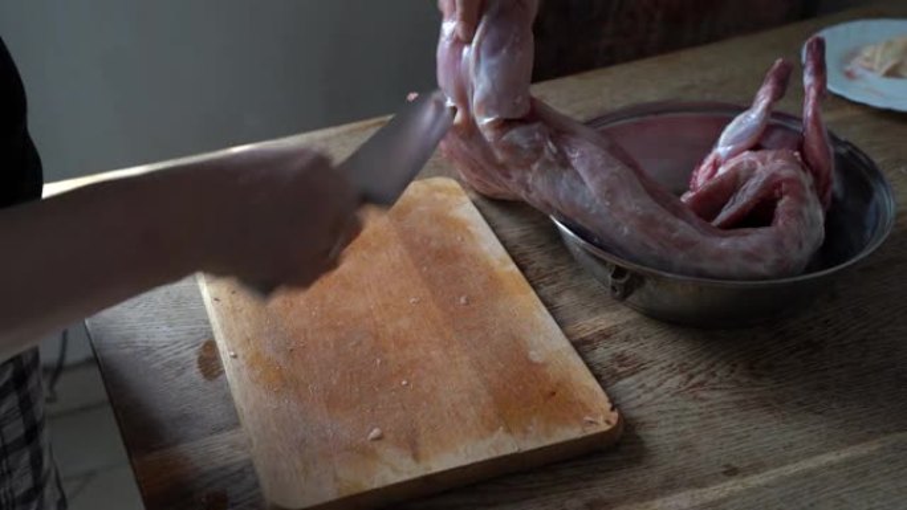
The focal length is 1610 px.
The physical width of the knife near (391, 156) comes out to four centimetres.
The real-world length of the stainless steel bowl near (729, 298) comes to approximately twenty-seven centimetres.
In this photo, of the metal bowl rim near (737, 109) and the knife near (391, 156), the more distant one is the metal bowl rim.
Based on the photo, the length of the metal bowl rim near (737, 109) is estimated at thirty centimetres.
